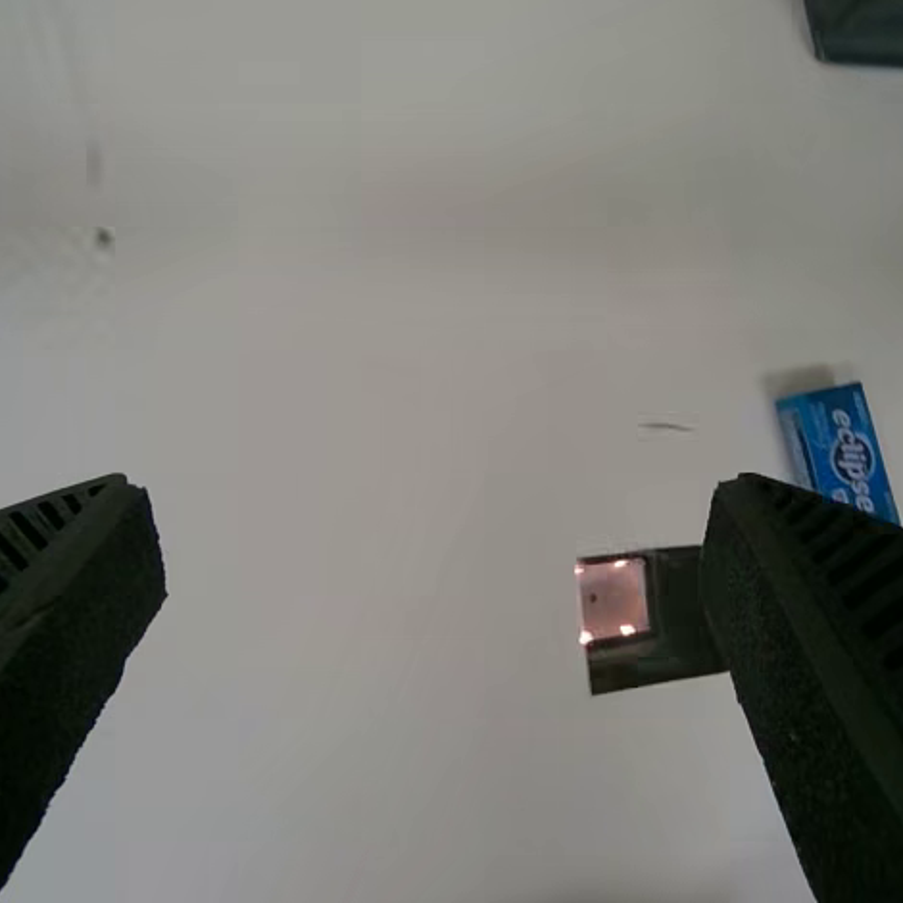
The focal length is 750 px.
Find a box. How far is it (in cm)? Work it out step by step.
Location: (842, 448)
Opposite edges: (793, 471), (878, 448)
Span in pixels = √((878 - 793)² + (471 - 448)²) = 88 px
Actual span ≈ 3.9 cm
Distance from the camera = focal length × actual span / span in pixels = 750 × 3.9 / 88 = 33.2 cm
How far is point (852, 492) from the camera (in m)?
0.343
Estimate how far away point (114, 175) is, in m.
0.306
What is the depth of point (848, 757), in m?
0.070
